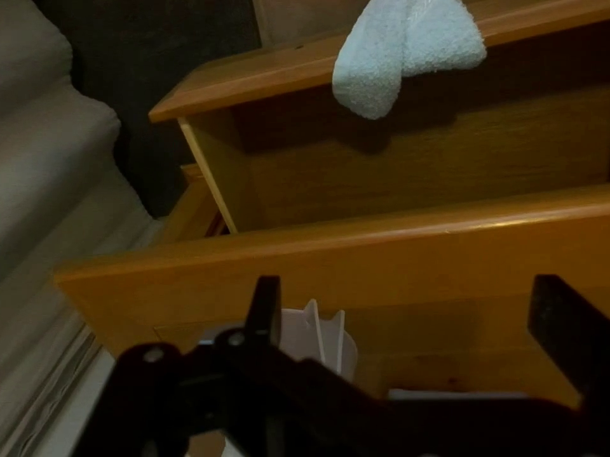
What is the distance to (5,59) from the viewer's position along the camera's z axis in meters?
0.97

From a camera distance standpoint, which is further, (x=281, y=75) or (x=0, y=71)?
(x=0, y=71)

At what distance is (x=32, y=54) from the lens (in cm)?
104.9

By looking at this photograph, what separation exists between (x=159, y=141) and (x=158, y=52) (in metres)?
0.25

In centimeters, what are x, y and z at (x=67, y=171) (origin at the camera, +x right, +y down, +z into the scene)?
(-53.9, -12.9, 108.0)

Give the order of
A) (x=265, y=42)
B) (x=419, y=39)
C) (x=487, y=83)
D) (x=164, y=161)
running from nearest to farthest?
(x=419, y=39)
(x=487, y=83)
(x=265, y=42)
(x=164, y=161)

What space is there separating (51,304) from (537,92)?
100.6cm

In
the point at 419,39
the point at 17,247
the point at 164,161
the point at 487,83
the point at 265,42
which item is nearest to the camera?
the point at 419,39

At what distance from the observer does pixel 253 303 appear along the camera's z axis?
0.450 feet

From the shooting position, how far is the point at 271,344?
117 millimetres

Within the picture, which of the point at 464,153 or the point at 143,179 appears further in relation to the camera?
the point at 143,179

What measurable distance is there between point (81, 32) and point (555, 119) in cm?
113.2

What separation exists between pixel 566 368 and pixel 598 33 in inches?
19.78

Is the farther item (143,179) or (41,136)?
(143,179)

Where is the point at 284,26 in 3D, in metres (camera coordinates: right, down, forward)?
(-0.049, -0.480, 1.116)

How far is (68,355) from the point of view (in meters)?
1.04

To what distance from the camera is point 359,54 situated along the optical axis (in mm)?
420

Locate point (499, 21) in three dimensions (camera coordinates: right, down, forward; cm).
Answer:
(17.0, -18.2, 40.5)

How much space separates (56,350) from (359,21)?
3.090ft

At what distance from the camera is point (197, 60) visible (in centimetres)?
119.0

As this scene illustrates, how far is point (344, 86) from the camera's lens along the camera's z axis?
0.44 meters

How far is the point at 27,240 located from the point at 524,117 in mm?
948

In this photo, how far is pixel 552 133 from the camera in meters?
0.57
